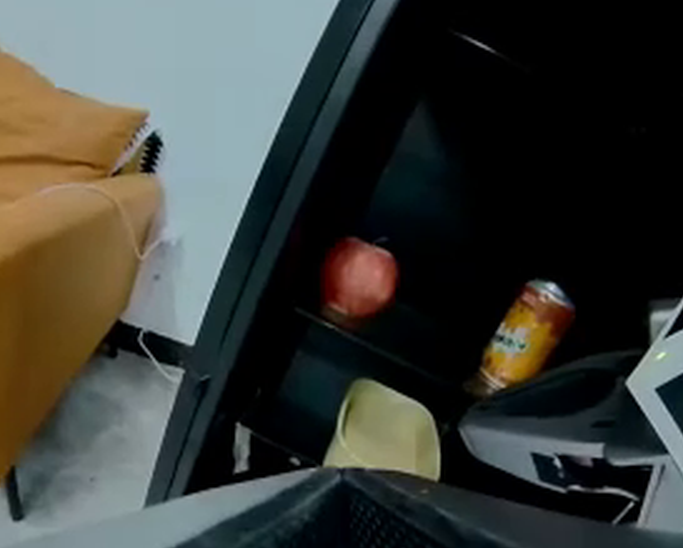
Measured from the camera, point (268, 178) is 0.234 meters away.
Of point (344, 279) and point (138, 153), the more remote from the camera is point (138, 153).
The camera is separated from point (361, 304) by 0.355 meters.
